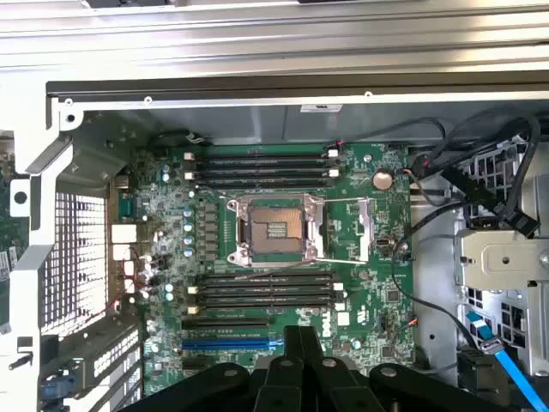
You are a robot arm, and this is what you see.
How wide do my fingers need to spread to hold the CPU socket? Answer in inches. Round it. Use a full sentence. The real width of the CPU socket is roughly 3 inches.
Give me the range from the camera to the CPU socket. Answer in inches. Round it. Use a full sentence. The camera's distance to the CPU socket comes out to 14 inches.
